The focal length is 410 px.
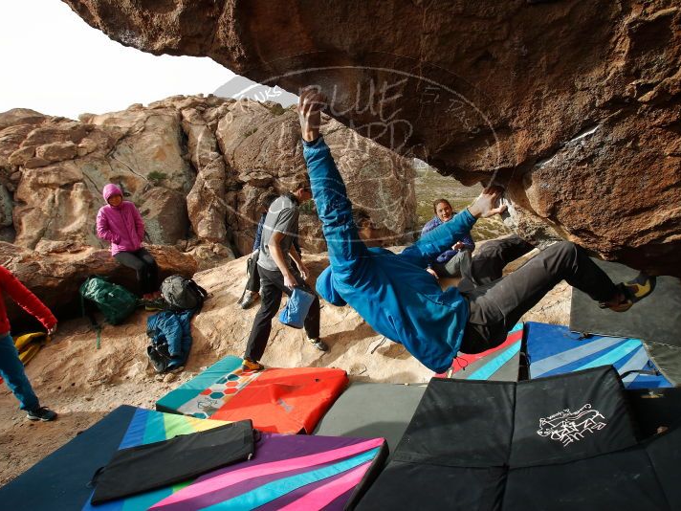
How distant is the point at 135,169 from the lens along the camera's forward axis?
50.4 ft

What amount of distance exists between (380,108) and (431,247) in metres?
0.85

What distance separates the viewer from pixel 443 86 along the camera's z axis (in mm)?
2030

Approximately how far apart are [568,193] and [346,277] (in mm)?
1247

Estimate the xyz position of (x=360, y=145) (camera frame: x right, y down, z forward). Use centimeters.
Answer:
(46, -251, 937)

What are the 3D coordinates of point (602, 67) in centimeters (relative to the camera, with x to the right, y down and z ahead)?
(118, -85, 181)

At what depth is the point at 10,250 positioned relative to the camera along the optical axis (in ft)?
21.6

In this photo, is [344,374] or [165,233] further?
[165,233]

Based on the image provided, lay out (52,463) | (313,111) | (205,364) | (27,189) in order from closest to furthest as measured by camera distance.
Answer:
(313,111) < (52,463) < (205,364) < (27,189)

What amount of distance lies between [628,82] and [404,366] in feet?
11.7

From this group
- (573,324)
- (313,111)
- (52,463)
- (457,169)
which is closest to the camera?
(313,111)

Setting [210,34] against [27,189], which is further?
[27,189]

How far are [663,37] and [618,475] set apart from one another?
6.33 feet

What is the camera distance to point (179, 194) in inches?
607

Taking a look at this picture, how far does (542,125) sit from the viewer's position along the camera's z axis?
2.00 meters

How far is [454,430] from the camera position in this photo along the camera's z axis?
2612mm

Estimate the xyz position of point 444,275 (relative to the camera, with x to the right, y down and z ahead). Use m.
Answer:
(1.46, 0.27, 5.68)

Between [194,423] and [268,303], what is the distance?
4.65 feet

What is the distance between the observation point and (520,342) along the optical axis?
13.4 feet

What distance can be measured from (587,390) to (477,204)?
140cm

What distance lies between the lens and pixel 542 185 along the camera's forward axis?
215 cm

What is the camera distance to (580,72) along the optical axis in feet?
6.07

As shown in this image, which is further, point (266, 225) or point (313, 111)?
point (266, 225)
